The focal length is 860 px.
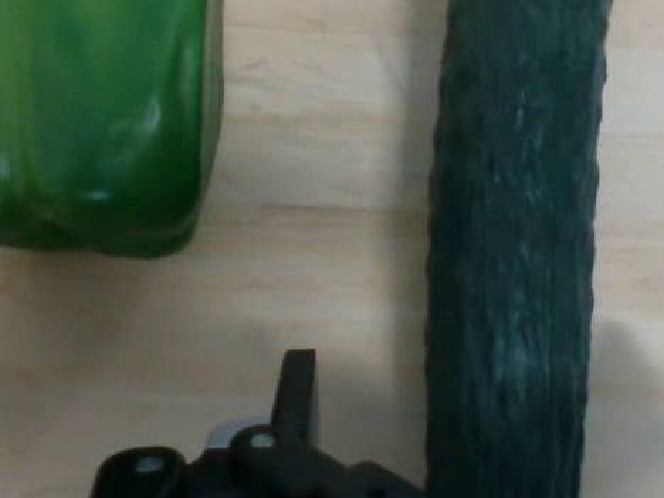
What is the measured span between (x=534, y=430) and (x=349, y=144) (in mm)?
87

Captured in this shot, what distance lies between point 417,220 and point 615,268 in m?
0.05

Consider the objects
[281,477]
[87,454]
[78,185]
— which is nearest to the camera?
[281,477]

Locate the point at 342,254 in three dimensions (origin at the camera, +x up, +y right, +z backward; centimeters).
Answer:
(-0.1, 0.3, -21.4)

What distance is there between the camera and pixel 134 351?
20.7 cm

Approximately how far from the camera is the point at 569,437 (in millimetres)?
181

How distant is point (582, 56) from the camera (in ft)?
0.64

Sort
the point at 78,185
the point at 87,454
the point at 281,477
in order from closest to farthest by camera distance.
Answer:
the point at 281,477, the point at 78,185, the point at 87,454

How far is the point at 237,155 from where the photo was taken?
0.22m

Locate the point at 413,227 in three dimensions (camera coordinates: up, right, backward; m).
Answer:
(0.005, 0.021, -0.217)

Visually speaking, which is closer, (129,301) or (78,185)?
(78,185)

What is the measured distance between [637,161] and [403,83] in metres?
0.07

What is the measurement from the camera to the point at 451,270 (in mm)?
189

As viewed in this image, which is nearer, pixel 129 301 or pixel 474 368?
pixel 474 368

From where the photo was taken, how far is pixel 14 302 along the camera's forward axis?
0.21 metres

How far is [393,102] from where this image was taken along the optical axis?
0.734ft

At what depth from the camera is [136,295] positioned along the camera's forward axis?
0.21m

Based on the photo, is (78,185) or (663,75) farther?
(663,75)

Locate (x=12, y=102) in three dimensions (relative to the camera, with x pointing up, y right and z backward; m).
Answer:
(0.028, -0.061, -0.169)

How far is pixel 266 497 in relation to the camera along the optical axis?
0.13 m

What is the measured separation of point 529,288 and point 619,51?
8.5 centimetres

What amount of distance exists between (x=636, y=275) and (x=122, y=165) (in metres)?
0.13

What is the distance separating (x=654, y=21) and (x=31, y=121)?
0.533 ft
